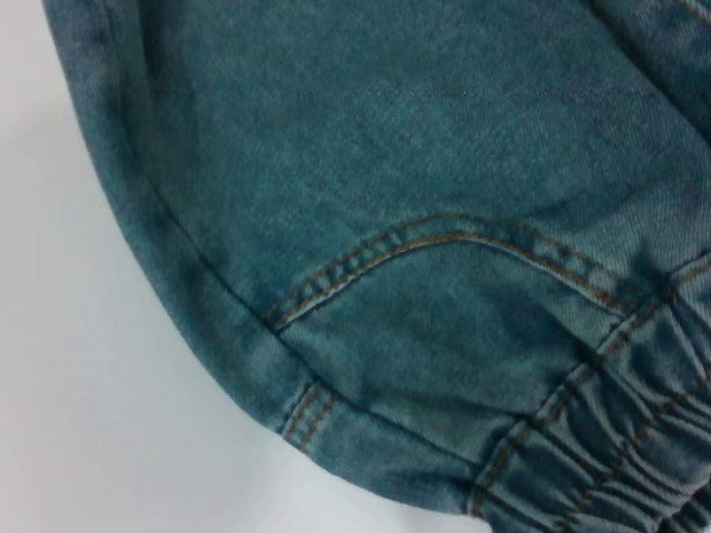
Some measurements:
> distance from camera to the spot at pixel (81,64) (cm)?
25
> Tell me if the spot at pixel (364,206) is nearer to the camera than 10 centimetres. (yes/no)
No
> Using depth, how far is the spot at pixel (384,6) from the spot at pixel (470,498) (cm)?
17
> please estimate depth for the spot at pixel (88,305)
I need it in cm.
27
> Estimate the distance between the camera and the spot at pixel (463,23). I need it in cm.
25
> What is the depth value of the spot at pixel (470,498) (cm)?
23
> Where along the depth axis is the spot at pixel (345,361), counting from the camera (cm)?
24
